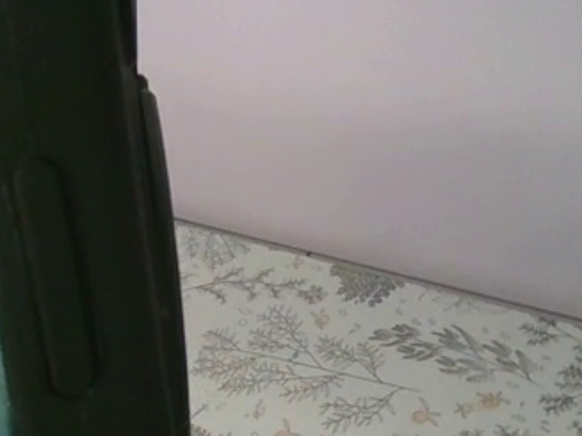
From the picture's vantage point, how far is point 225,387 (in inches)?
21.12

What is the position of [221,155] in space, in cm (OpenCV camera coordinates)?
(-5.5, -4.7, 58.5)

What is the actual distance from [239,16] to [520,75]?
0.166 m

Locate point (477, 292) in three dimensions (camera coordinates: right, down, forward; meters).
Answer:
(0.124, 0.051, 0.541)

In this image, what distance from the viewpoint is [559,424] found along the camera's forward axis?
45.4cm

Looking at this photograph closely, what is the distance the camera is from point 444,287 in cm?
54.7

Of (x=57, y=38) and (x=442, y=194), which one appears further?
(x=442, y=194)

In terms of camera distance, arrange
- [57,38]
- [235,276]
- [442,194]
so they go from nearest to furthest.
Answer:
[57,38], [442,194], [235,276]

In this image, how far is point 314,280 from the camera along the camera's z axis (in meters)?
0.586

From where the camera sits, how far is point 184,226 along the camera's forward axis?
0.675m

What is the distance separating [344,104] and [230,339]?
19.9 centimetres

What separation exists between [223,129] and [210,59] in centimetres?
6.6

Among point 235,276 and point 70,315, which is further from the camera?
point 235,276

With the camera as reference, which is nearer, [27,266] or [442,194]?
[27,266]

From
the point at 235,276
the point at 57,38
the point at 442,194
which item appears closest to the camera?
the point at 57,38

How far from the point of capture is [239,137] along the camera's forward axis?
55.6 centimetres

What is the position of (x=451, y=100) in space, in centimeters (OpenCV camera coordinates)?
(8.3, -6.2, 43.0)

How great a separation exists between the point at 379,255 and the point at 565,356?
144mm

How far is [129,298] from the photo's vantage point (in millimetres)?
53

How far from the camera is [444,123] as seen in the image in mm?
445

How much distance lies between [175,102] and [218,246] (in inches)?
5.40

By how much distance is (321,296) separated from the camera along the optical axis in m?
0.573

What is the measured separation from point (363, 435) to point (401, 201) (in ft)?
0.496
